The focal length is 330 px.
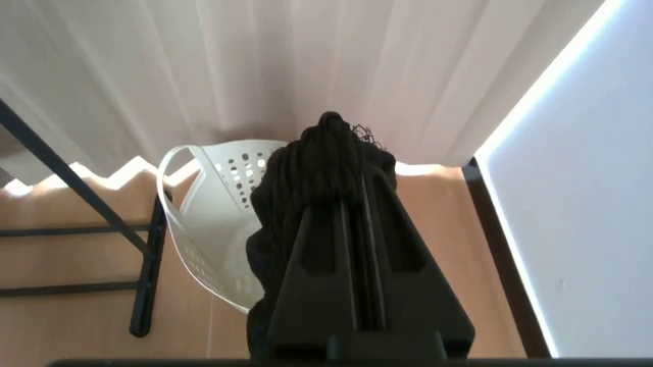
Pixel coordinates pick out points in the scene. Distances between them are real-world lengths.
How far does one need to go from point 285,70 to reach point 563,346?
3.157 ft

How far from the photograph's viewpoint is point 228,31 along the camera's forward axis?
2.221 feet

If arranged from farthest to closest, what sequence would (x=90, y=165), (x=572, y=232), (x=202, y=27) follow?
(x=90, y=165) > (x=572, y=232) > (x=202, y=27)

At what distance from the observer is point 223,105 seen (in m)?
0.839

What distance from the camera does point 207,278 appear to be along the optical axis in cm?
65.2

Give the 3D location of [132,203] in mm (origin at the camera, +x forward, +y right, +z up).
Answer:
(1023, -592, -56)

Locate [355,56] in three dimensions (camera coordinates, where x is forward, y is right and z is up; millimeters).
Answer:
(757, 71, 292)

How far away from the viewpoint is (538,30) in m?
0.734

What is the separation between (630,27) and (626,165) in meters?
0.271

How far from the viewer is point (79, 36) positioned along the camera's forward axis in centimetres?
60.9

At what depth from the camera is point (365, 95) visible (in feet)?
2.889

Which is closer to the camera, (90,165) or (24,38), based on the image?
(24,38)

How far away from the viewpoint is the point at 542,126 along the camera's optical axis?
0.879 m

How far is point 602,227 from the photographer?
2.337 ft

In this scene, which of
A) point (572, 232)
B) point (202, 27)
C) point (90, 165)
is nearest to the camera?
point (202, 27)

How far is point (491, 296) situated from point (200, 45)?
104.8cm

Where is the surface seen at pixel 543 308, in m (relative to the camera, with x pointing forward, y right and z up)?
(0.893, 0.592, -0.333)

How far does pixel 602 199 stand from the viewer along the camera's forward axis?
711mm

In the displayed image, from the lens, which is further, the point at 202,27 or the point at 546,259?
the point at 546,259

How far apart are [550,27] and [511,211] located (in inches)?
20.78

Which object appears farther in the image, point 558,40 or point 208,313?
point 208,313

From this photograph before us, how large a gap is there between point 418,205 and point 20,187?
1.257 metres

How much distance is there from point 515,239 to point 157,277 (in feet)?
3.427
